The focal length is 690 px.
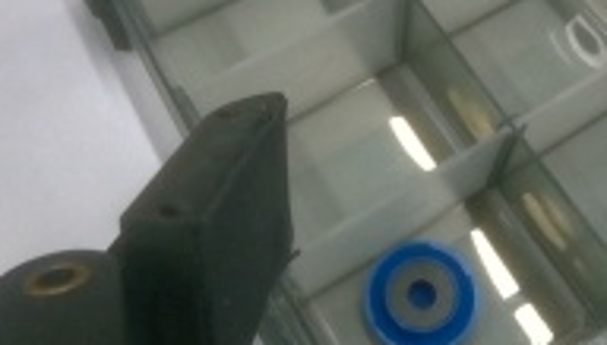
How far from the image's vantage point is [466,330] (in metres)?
0.175

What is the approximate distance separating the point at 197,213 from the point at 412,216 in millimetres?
112

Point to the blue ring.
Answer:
[422,295]

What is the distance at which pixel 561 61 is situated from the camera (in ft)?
0.677

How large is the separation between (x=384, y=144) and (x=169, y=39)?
0.076 metres

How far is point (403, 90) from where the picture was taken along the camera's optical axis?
20.7 cm

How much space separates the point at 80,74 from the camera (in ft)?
0.728

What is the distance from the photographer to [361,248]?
0.576 feet

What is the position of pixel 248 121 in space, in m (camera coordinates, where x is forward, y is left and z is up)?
(0.093, 0.007, 0.007)

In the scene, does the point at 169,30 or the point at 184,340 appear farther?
the point at 169,30

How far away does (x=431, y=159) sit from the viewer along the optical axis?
199 millimetres

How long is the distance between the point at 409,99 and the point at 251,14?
5.9 cm

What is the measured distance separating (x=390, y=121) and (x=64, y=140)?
0.095 metres

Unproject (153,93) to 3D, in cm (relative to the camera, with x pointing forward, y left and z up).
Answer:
(21.7, 4.4, 2.5)

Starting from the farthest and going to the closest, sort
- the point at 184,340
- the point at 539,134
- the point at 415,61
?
the point at 415,61, the point at 539,134, the point at 184,340

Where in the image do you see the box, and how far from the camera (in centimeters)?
[415,14], 17.8 centimeters

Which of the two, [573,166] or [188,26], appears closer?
[573,166]

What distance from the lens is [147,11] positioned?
0.683ft

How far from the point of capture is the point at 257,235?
8.8 cm
